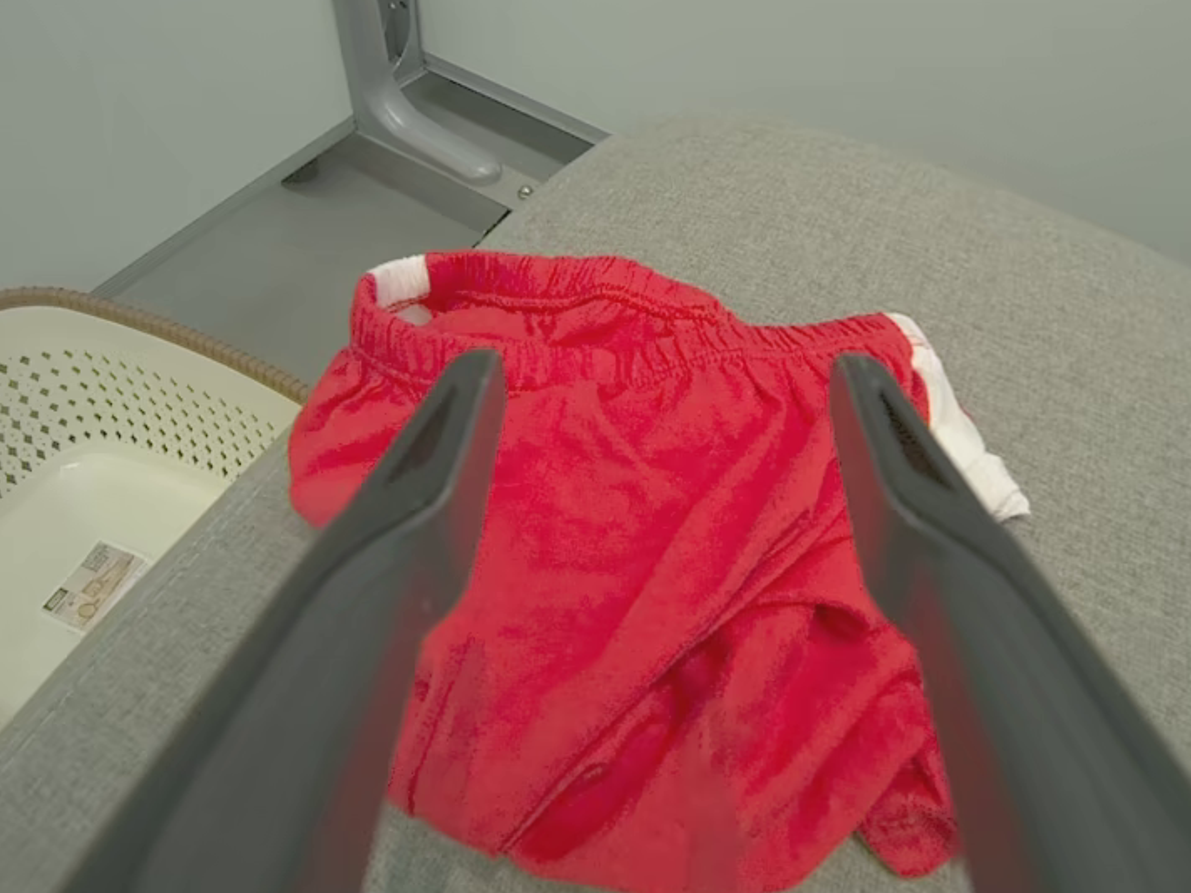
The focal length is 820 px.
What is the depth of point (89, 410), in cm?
58.4
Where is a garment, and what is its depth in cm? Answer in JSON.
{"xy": [669, 728], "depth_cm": 16.7}
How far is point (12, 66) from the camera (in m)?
0.481
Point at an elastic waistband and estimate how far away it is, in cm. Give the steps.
Pixel: (462, 276)
Endpoints: (352, 313), (903, 337)
Size in pixels = sqrt((903 - 352)^2 + (337 - 313)^2) = 552 px
Physical size ≈ 16.2 cm
Depth = focal length * physical size / size in pixels = 820 * 16.2 / 552 = 24.1 cm
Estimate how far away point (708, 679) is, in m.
0.172
